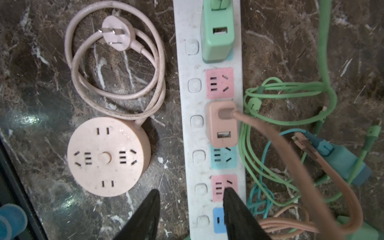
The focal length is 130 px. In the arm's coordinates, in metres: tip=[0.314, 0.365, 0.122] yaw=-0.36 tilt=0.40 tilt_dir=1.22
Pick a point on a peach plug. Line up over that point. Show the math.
Peach plug: pixel (222, 124)
Spot straight below the gripper: (190, 156)
Gap right in the picture ≈ 0.030 m
Gap up in the picture ≈ 0.043 m
Picture right, in the arm's axes = (cos(yaw), sin(yaw)) = (cos(-0.36), sin(-0.36)) = (0.936, -0.352)
Picture up, in the arm's axes = (-sin(yaw), cos(yaw)) = (0.352, 0.936)
Move = gap right × picture right + gap up × picture up = 0.030 × (0.936, -0.352) + 0.043 × (0.352, 0.936) = (0.043, 0.030) m
Target = tip + move = (0.314, 0.365) + (0.043, 0.030) = (0.357, 0.395) m
Distance to move = √(0.043² + 0.030²) = 0.052 m
Lined up to begin with (within 0.02 m)? 0.052 ≥ 0.02, so no
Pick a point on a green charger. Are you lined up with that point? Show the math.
Green charger: pixel (217, 35)
Spot straight below the gripper: (190, 156)
Gap right in the picture ≈ 0.024 m
Gap up in the picture ≈ 0.115 m
Picture right, in the arm's axes = (cos(yaw), sin(yaw)) = (cos(-0.36), sin(-0.36)) = (0.936, -0.352)
Picture up, in the arm's axes = (-sin(yaw), cos(yaw)) = (0.352, 0.936)
Move = gap right × picture right + gap up × picture up = 0.024 × (0.936, -0.352) + 0.115 × (0.352, 0.936) = (0.063, 0.099) m
Target = tip + move = (0.314, 0.365) + (0.063, 0.099) = (0.377, 0.464) m
Distance to move = √(0.063² + 0.099²) = 0.117 m
Lined up (within 0.02 m)? 0.117 ≥ 0.02, so no
